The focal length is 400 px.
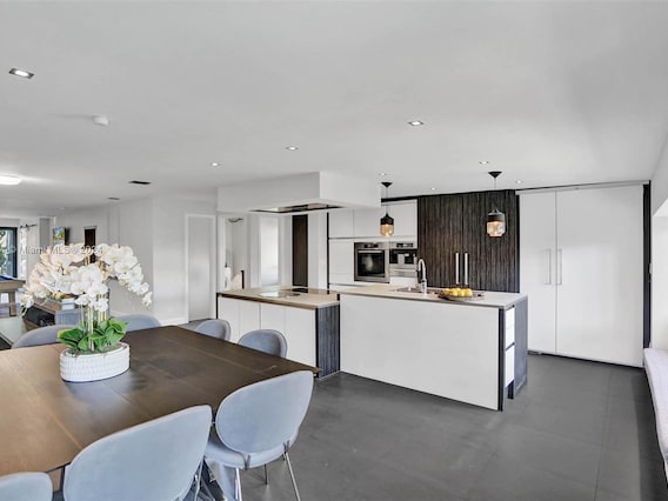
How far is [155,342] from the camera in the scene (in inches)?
105

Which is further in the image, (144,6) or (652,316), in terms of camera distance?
(652,316)

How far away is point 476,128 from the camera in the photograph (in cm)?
277

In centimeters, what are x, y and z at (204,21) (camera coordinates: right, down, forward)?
(-47, -83, 144)

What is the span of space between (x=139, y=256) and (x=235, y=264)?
7.72 feet

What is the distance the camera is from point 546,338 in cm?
532

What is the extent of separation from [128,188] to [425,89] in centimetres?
507

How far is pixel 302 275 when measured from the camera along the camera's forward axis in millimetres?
7293

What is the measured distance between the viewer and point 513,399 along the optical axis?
3.71 metres

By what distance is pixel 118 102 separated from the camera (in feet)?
7.45

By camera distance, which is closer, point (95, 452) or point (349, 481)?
point (95, 452)

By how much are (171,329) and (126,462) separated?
1.89 m

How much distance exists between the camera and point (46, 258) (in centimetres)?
203

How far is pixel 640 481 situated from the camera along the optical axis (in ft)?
8.05

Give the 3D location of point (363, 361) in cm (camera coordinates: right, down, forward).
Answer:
(32, 119, 429)

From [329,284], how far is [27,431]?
5762 mm

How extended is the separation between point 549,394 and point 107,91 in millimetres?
4344

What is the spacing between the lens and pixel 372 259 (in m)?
6.57

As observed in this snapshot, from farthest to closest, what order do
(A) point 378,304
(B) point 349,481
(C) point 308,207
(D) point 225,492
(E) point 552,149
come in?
(C) point 308,207 > (A) point 378,304 > (E) point 552,149 > (B) point 349,481 > (D) point 225,492

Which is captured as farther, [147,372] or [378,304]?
[378,304]

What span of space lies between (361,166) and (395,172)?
0.49 m

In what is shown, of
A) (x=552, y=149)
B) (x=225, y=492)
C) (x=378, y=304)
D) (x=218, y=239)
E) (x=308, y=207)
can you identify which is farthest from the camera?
(x=218, y=239)

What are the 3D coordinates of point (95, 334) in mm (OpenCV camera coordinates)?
(-1199, 423, 1993)
